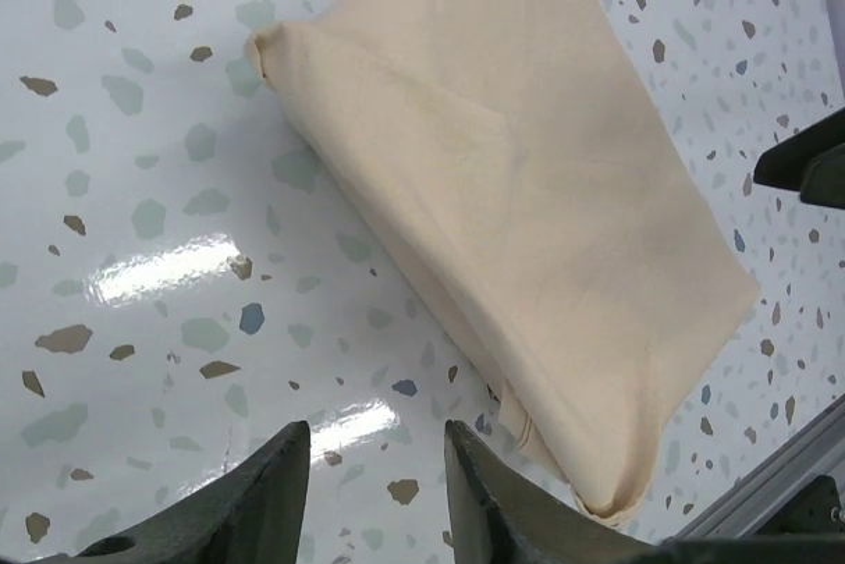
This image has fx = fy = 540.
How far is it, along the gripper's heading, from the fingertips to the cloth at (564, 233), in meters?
around 0.140 m
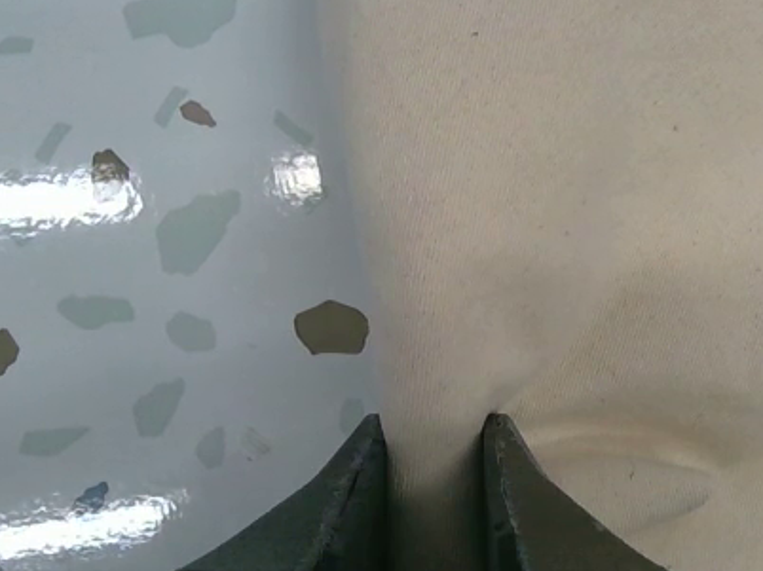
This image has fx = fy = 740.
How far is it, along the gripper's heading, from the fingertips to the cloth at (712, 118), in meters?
around 0.066 m
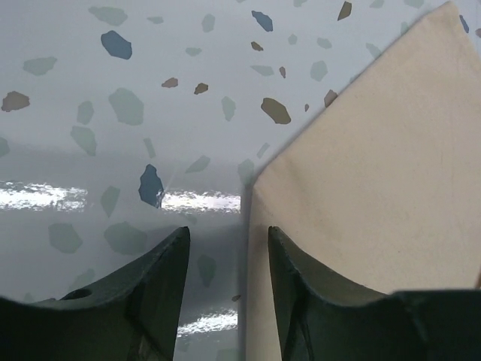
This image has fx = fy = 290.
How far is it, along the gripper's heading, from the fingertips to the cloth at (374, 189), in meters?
around 0.048 m
